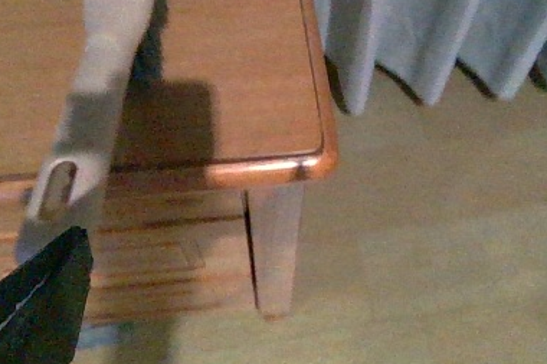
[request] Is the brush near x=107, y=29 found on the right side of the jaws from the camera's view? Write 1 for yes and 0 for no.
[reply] 0
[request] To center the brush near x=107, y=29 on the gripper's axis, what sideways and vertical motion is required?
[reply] 9.0 cm left, then 3.3 cm down
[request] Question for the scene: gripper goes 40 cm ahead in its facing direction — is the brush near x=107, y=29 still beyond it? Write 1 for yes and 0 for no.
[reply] 0
